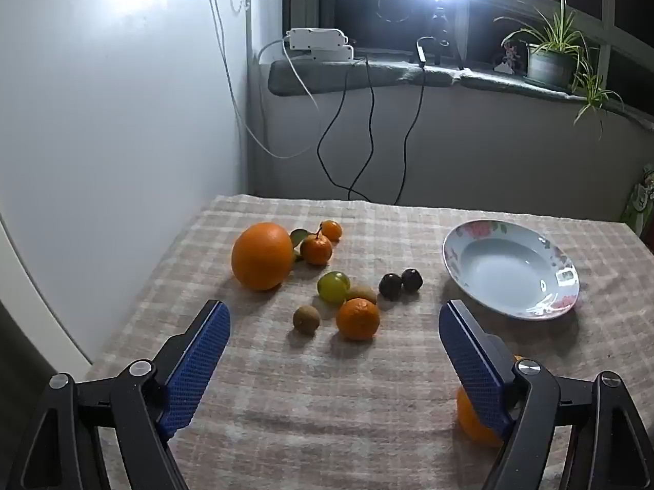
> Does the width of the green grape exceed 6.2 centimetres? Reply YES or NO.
NO
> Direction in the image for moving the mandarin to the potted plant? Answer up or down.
up
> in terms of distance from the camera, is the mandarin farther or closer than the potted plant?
closer
